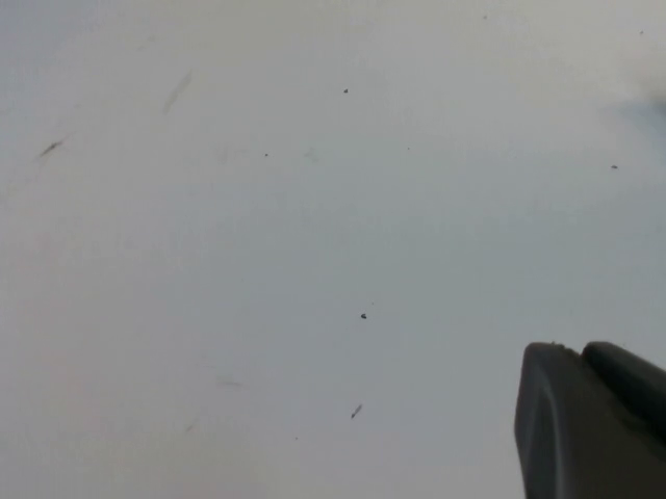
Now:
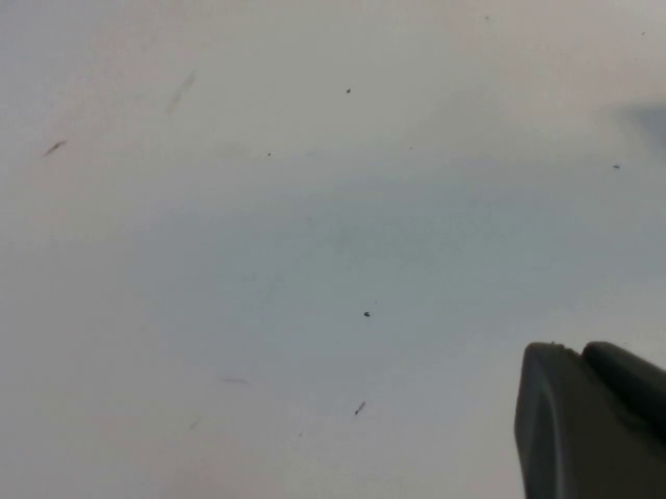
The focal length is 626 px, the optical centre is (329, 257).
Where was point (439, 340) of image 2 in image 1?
[436, 342]
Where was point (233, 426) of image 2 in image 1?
[229, 429]
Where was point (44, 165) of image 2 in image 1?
[39, 167]
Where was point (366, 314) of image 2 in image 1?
[363, 316]
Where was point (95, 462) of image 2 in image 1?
[90, 465]
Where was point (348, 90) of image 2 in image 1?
[345, 91]
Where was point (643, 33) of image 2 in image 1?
[641, 33]
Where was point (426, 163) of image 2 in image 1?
[422, 164]
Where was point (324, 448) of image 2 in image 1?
[320, 451]
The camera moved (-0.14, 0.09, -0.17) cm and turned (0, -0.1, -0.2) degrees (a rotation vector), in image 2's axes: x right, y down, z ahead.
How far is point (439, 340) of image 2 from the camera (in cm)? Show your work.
Same point in image 1: (436, 342)
Lens distortion: small
Corrected for the turn = (436, 342) rotated by (0, 0.1, 0.2) degrees = (437, 342)
Shift in x = 437 - 439 = -2 px, too small to triangulate
Depth by eye: about 29.3 cm
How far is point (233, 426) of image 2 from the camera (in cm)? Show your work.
Same point in image 1: (229, 429)
Lens distortion: small
Corrected for the turn = (229, 429) rotated by (0, 0.1, 0.2) degrees = (230, 429)
Shift in x = 230 - 233 = -3 px, too small to triangulate
Depth by eye: about 28.0 cm
